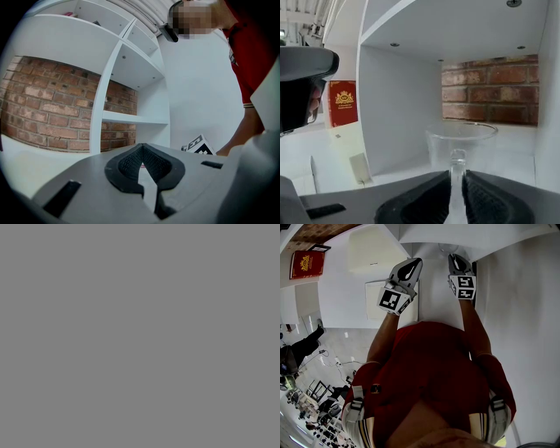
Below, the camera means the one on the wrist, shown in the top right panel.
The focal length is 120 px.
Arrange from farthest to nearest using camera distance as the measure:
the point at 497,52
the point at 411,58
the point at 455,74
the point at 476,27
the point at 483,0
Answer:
the point at 455,74
the point at 411,58
the point at 497,52
the point at 476,27
the point at 483,0

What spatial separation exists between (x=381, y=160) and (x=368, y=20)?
262 mm

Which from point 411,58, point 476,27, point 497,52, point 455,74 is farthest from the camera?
point 455,74

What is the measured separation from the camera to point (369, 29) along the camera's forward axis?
6.75 inches

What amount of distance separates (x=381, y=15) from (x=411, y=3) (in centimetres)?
15.4

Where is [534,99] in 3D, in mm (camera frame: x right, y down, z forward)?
(307, -34, 240)

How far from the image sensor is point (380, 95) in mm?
236

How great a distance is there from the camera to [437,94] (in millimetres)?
345

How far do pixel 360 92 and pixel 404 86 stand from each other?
0.091 meters

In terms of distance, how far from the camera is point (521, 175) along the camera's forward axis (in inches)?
6.09

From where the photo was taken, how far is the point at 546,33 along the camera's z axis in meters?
0.080

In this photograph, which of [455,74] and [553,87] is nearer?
[553,87]

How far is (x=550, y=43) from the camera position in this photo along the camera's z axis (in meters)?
0.072

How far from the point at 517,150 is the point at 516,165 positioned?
0.061 metres

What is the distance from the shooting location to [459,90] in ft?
1.355

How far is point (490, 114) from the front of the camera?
1.116 ft

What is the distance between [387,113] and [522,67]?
0.365 metres

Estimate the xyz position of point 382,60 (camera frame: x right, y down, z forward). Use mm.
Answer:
(-73, -95, 228)

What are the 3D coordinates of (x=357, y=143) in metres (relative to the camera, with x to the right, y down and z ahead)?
(-0.151, 0.072, 0.293)

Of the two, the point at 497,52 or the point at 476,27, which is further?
the point at 497,52

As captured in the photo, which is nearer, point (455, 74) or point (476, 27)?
point (476, 27)

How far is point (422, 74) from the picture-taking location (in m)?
0.300

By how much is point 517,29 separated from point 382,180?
0.329 meters
